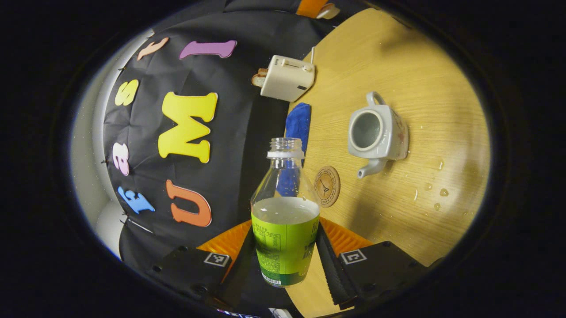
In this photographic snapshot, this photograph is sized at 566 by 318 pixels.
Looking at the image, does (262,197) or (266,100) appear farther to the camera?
(266,100)

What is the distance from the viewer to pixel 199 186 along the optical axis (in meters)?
0.56

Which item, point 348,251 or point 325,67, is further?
point 325,67

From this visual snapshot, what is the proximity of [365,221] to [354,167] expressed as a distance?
9.1 cm

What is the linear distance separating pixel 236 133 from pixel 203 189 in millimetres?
329

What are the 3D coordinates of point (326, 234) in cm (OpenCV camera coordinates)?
(3.5, 6.8, 9.6)

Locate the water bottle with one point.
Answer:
(284,220)

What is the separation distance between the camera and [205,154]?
1.744ft

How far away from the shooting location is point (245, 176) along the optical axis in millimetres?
588

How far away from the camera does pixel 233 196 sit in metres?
0.60

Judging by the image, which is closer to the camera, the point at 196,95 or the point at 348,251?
the point at 348,251

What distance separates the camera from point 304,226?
9.1 centimetres

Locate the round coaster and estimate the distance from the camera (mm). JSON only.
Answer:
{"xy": [327, 186], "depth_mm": 232}

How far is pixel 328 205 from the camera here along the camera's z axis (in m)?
0.22

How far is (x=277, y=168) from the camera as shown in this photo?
0.10 m

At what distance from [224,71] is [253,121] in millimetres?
299

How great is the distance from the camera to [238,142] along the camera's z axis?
54.8cm

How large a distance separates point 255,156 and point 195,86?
45.7 cm

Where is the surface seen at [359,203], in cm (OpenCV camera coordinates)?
(10.4, 6.5, 16.3)
